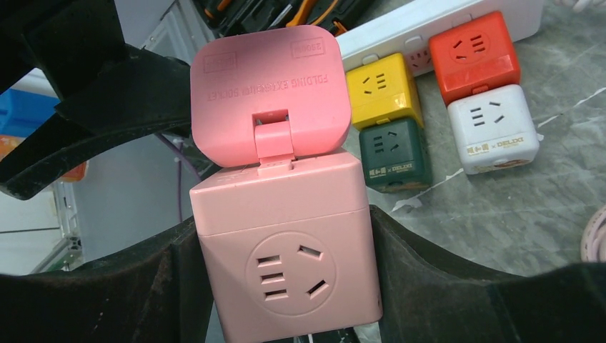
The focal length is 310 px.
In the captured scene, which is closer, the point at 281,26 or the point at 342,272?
the point at 342,272

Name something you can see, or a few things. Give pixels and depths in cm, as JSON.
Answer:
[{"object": "green cube", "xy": [394, 153], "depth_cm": 28.5}, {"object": "yellow cube", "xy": [379, 89], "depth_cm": 29.4}, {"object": "pink plug", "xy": [286, 281], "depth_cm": 10.4}, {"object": "desk", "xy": [542, 207], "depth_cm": 27.1}, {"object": "socket", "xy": [428, 29], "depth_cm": 27.0}]

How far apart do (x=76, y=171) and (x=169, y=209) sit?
0.302 metres

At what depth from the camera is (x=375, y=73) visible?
0.299m

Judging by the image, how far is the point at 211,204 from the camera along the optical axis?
10.1 cm

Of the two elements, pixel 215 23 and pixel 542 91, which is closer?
pixel 542 91

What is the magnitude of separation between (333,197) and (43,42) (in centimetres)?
14.1

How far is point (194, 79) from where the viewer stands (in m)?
0.129

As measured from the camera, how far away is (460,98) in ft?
0.872

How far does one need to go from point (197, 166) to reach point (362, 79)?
12.39 inches

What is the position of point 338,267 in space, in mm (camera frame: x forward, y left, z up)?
(103, -10, -33)

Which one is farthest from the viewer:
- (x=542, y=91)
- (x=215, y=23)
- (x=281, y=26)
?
(x=215, y=23)

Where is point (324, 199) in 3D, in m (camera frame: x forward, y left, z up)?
(0.100, -0.005, -0.010)

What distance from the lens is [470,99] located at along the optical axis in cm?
25.9

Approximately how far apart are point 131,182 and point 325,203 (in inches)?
23.53

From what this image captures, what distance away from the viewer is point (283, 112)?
124 millimetres

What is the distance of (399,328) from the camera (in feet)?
0.303

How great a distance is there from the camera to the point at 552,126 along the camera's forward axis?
0.275 meters
